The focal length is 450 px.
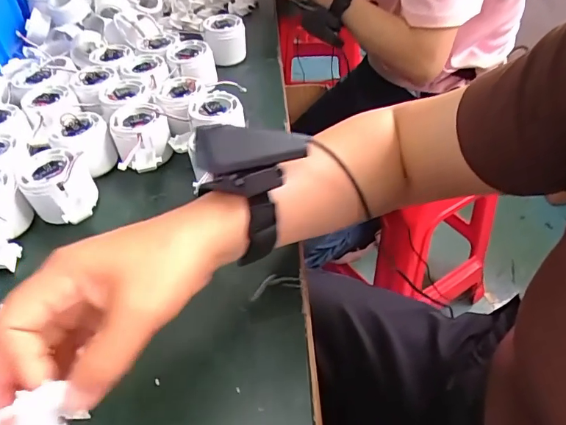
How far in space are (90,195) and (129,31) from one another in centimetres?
31.7

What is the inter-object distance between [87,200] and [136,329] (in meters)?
0.231

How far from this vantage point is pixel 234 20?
25.20 inches

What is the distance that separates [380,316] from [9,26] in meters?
0.653

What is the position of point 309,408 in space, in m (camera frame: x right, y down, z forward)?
(0.017, 0.131, 0.302)

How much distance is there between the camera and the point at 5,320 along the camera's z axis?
0.221 metres

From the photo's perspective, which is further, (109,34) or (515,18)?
(515,18)

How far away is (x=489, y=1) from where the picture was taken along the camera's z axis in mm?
691

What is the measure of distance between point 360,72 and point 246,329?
874 millimetres

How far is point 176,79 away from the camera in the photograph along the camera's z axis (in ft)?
1.744

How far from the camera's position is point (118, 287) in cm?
23.9

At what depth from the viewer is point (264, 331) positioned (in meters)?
0.342

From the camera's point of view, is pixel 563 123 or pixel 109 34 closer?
pixel 563 123

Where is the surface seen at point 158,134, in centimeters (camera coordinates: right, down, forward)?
(-13.0, -8.1, 47.1)

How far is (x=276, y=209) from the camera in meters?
0.307

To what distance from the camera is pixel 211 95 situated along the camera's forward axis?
497 millimetres

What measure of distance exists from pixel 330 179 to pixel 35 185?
0.268m

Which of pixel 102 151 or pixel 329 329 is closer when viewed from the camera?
pixel 102 151

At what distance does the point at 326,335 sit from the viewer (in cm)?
51.5

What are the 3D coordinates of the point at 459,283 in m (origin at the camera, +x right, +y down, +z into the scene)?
(0.428, 0.173, 1.101)

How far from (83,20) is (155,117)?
12.67 inches

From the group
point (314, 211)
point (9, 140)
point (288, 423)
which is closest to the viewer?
point (288, 423)

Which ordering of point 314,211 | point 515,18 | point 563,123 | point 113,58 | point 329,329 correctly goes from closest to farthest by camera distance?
point 563,123, point 314,211, point 329,329, point 113,58, point 515,18
